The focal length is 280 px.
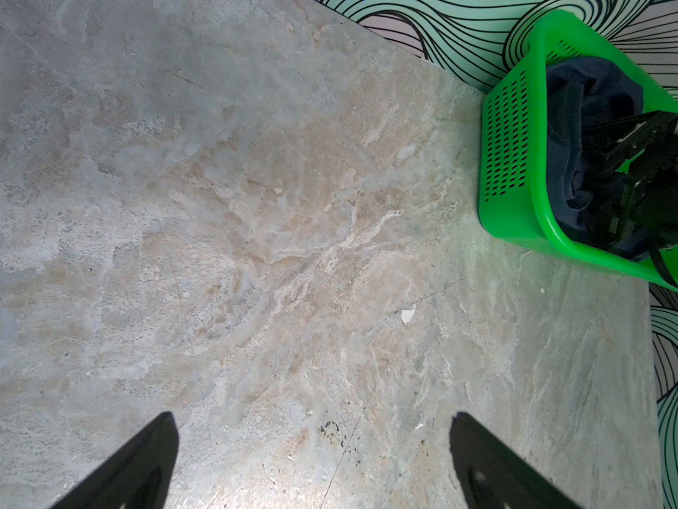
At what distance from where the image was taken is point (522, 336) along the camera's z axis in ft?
1.353

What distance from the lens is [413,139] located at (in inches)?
14.34

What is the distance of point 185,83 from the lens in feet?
0.809

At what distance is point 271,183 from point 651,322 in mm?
730

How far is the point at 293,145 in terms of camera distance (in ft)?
0.946

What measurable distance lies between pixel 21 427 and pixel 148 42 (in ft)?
0.962

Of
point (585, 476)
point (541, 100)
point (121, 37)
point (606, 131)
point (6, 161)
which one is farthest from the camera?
point (585, 476)

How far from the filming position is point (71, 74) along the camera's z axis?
0.208 metres

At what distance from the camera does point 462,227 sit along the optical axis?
1.256 ft

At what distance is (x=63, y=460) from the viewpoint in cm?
17.8

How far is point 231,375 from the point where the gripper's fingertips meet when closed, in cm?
17.1

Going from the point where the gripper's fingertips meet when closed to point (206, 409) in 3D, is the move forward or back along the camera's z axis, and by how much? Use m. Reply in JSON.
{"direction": "forward", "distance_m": 0.131}

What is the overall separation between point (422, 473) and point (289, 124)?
0.371m

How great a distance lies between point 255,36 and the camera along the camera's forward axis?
0.283 meters

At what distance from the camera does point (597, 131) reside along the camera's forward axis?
1.180 feet

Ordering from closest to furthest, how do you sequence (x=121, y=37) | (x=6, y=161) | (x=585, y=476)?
(x=6, y=161)
(x=121, y=37)
(x=585, y=476)

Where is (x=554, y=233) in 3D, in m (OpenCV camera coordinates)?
(0.209, -0.019, 0.300)

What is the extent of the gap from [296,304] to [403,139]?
227 mm

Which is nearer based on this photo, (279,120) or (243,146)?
(243,146)

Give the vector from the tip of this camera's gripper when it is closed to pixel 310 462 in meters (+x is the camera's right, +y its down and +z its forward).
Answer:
(-0.017, 0.126, 0.165)

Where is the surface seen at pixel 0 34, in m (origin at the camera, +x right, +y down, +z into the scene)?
(-0.248, -0.151, 0.191)

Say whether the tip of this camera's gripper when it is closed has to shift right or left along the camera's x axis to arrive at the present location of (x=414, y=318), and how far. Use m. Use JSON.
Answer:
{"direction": "right", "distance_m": 0.094}

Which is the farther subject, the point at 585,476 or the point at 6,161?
the point at 585,476

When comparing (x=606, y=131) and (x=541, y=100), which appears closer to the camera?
(x=541, y=100)

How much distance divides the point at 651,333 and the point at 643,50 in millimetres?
451

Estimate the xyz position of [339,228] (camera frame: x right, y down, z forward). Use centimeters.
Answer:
(-0.1, -2.5, 30.1)

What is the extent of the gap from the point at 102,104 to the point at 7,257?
0.127m
